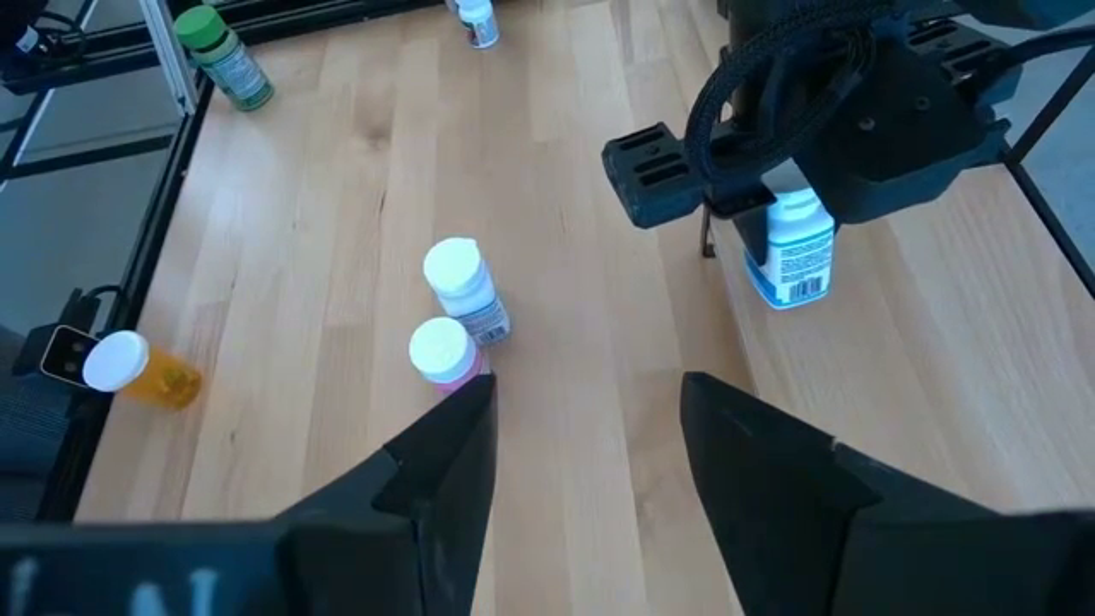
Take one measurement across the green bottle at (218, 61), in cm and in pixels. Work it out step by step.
Actual size ≈ 4.6 cm
Endpoints: (206, 71), (241, 44)
Size in pixels = sqrt((241 - 206)^2 + (71 - 44)^2) = 44 px
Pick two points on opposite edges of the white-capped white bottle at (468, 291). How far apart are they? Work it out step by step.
Actual size ≈ 3.7 cm
Endpoints: (441, 305), (492, 280)
Size in pixels = sqrt((492 - 441)^2 + (305 - 280)^2) = 57 px
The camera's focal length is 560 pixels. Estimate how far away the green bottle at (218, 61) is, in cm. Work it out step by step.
Depth = focal length * actual size / size in pixels = 560 * 4.6 / 44 = 58.5 cm
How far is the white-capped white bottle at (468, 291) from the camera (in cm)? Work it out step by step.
Depth = focal length * actual size / size in pixels = 560 * 3.7 / 57 = 36.4 cm
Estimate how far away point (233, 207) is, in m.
0.547
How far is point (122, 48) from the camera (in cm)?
70.3
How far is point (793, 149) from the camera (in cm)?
21.5
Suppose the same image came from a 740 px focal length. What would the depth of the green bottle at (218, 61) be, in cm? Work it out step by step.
Depth = focal length * actual size / size in pixels = 740 * 4.6 / 44 = 77.4 cm
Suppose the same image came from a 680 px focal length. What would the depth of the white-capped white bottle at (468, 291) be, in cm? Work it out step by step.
Depth = focal length * actual size / size in pixels = 680 * 3.7 / 57 = 44.1 cm
